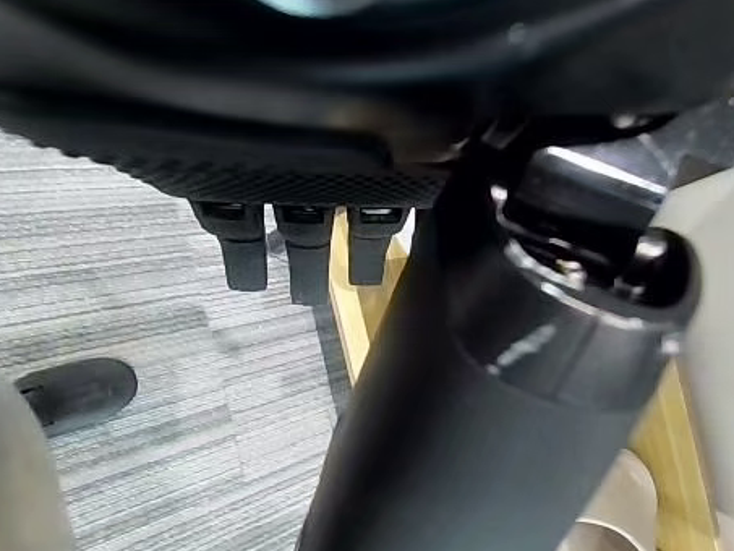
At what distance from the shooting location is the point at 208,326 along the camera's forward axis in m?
0.60

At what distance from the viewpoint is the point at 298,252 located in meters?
0.17

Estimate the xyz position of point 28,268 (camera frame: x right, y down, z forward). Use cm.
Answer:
(-35.2, -0.7, 51.5)

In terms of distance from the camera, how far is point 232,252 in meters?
0.16

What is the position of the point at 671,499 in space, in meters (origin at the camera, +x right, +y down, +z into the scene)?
(0.314, 0.232, 0.501)

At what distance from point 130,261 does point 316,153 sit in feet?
1.85

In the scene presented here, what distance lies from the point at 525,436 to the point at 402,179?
0.124 feet

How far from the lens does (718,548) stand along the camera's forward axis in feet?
1.58

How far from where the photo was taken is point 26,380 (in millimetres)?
472

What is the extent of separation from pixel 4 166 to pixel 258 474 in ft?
1.46

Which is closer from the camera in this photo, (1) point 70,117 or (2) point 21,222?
(1) point 70,117

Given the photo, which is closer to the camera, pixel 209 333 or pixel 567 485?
pixel 567 485

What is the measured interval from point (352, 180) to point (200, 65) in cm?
2.8

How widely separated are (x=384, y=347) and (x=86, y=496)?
1.927ft

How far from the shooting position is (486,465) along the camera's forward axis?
5.4 cm

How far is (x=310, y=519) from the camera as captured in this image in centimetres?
7.6

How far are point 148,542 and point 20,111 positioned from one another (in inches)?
24.12

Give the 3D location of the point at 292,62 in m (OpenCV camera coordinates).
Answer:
(-0.007, -0.021, 0.050)

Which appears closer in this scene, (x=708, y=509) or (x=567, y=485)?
(x=567, y=485)

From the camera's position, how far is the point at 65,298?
1.729 feet

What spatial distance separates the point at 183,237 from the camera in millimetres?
594
